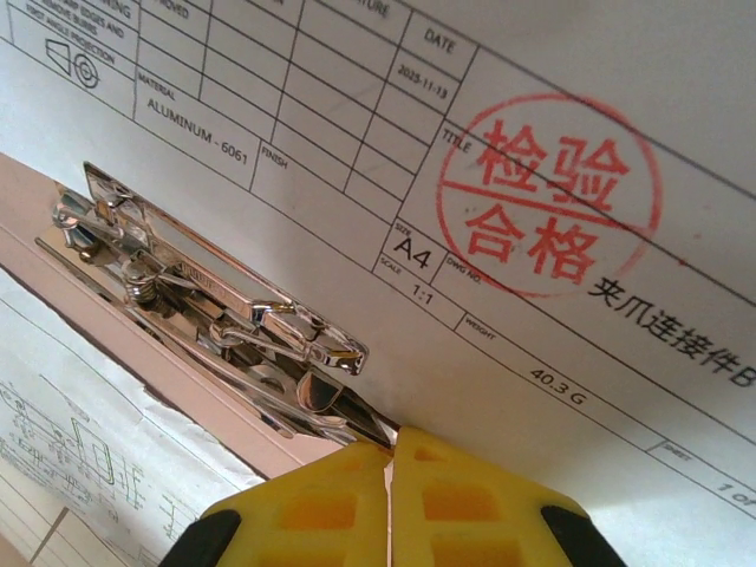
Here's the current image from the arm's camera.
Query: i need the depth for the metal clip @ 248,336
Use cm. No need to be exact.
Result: 10
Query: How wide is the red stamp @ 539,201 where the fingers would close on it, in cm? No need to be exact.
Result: 3
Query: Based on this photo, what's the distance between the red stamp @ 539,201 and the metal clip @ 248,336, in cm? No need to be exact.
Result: 7
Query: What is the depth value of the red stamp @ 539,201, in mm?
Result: 57
